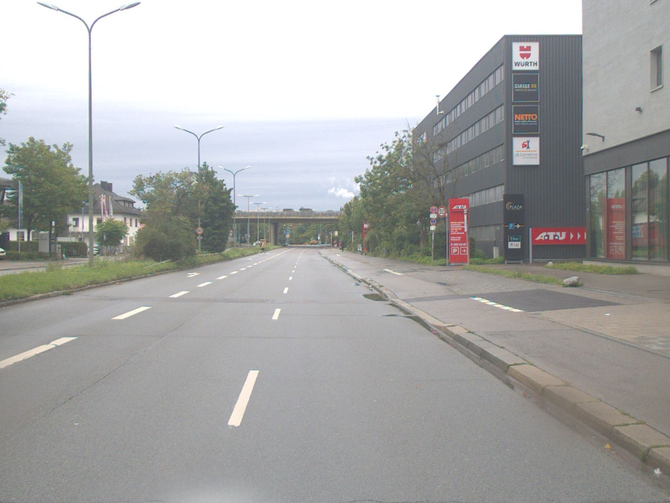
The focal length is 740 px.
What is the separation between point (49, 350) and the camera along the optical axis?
1057 cm

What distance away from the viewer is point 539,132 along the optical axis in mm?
42106

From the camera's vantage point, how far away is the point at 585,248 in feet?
136

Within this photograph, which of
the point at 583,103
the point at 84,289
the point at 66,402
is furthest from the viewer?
the point at 583,103

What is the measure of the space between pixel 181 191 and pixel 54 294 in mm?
27190

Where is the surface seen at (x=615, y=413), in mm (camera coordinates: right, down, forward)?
(2403, 1326, 6452)

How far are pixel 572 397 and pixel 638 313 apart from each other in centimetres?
719

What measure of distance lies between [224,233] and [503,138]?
102 feet

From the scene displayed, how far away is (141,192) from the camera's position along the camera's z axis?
47664mm

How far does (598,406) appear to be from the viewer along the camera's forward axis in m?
6.67

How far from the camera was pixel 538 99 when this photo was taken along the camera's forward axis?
138 feet

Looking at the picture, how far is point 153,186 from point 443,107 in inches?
997

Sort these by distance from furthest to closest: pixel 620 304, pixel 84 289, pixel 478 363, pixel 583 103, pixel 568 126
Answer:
pixel 568 126 > pixel 583 103 > pixel 84 289 > pixel 620 304 > pixel 478 363

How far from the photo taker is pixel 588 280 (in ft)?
79.0

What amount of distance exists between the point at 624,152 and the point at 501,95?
13.8 meters

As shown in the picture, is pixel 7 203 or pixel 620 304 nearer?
pixel 620 304

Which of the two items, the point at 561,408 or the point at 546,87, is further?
the point at 546,87

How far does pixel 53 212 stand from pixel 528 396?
230 feet

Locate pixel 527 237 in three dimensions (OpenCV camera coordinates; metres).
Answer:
(10.89, -0.76, 42.34)

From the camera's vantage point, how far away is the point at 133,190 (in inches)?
1858

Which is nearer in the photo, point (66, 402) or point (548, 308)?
point (66, 402)

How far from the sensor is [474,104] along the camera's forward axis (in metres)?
49.9

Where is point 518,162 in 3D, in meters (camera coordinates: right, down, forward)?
(10.36, -4.75, 42.14)
